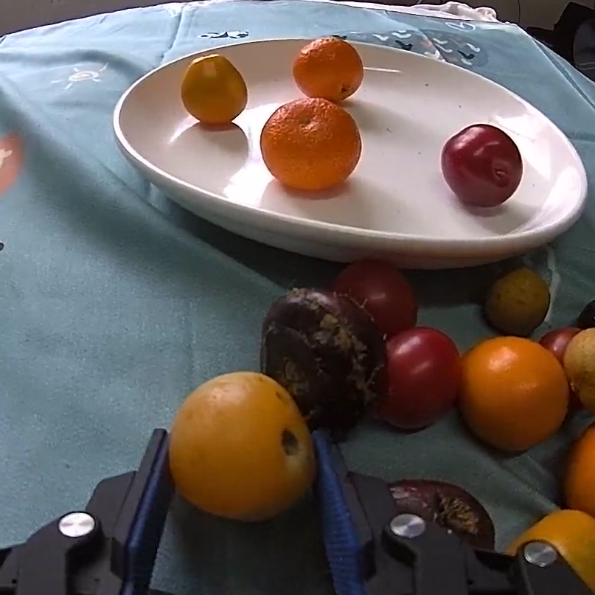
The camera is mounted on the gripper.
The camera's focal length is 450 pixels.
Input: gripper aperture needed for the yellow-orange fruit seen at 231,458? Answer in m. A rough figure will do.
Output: 0.03 m
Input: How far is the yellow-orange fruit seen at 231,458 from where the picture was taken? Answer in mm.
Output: 98 mm
